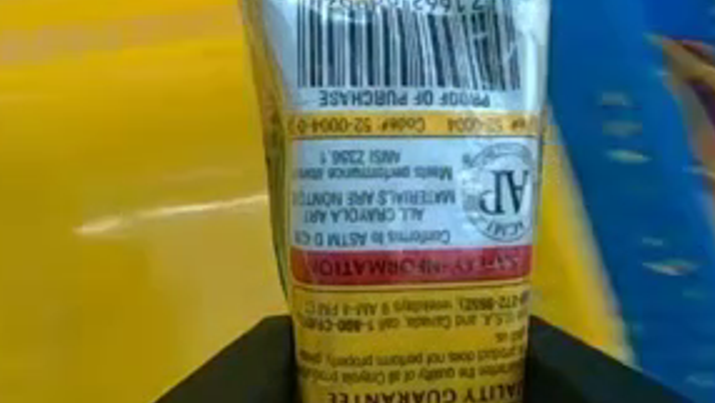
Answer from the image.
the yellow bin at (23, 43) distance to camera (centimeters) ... 15
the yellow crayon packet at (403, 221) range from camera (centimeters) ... 9
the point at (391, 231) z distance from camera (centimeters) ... 9
